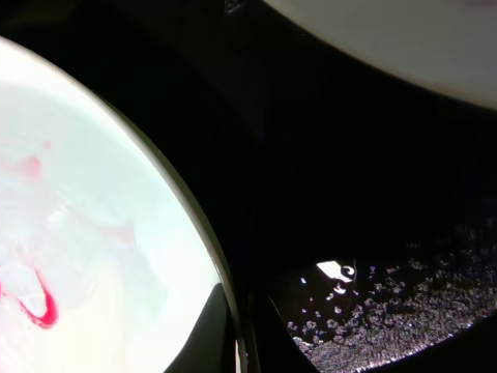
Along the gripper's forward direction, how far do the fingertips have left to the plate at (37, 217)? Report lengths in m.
0.025 m in the pointing direction.
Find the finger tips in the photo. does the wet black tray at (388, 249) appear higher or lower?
In the photo, the wet black tray at (388, 249) appears higher than the finger tips.
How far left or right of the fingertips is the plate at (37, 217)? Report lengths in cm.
Just about 6.4 cm to the left.
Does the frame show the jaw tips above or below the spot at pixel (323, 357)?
In the frame, the jaw tips are above the spot at pixel (323, 357).
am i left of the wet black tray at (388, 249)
Yes.
